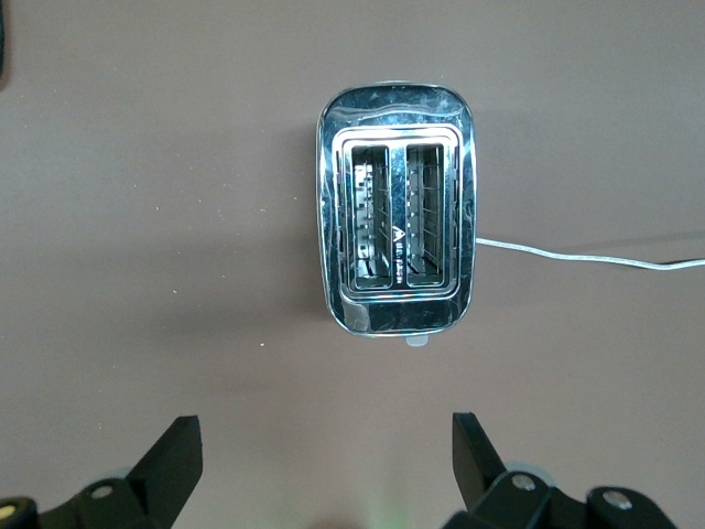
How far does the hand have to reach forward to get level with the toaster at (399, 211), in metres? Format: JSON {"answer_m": 0.258}
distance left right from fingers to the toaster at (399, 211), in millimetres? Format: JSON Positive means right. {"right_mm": 56}
